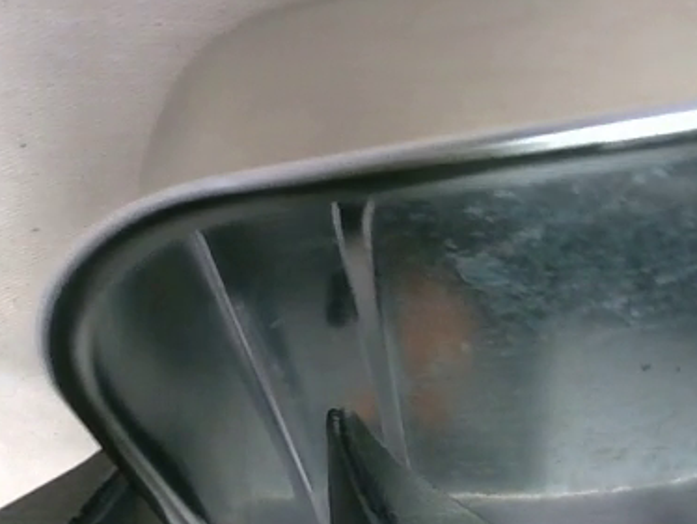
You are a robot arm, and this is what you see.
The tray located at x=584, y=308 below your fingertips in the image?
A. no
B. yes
A
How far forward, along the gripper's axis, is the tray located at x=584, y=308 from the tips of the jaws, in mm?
13 millimeters.
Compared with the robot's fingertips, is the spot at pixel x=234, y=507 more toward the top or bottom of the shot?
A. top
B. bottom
B
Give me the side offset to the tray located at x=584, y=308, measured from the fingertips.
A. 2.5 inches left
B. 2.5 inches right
B
